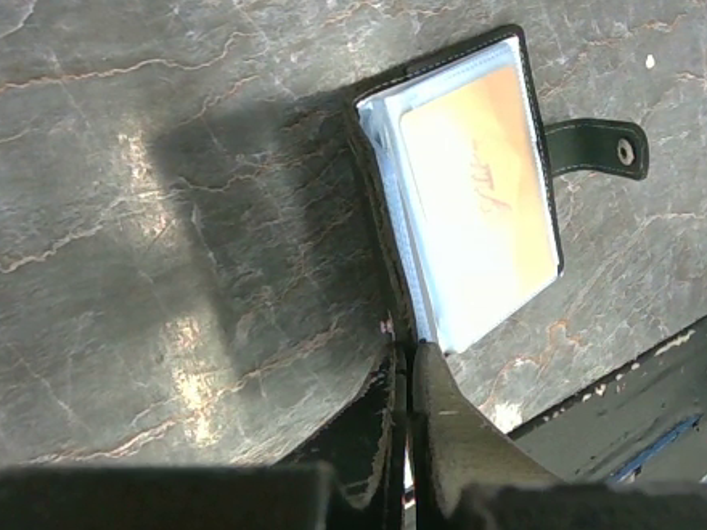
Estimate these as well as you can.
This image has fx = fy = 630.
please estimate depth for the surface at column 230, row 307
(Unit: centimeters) 18.5 cm
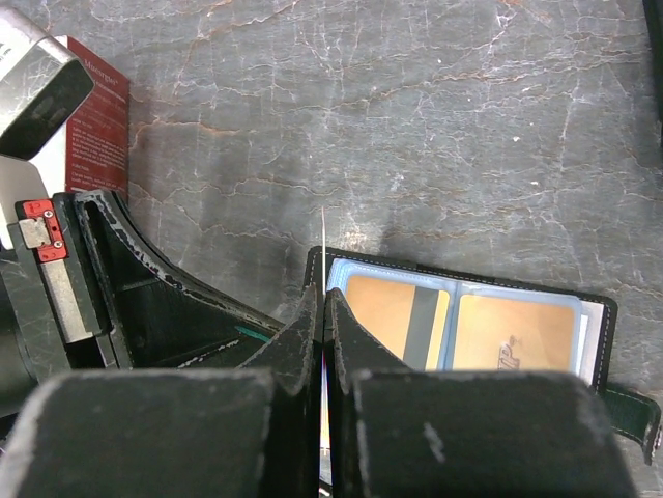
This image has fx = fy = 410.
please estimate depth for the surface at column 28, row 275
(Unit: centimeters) 12.9 cm
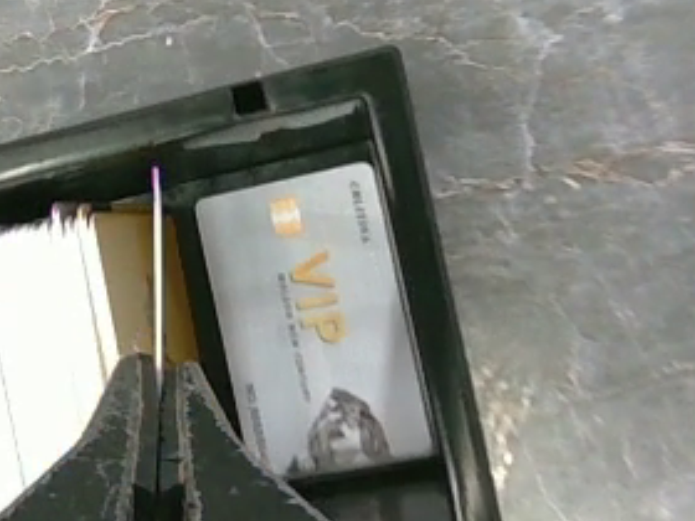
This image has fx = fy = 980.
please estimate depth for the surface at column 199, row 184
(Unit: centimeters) 29.3 cm
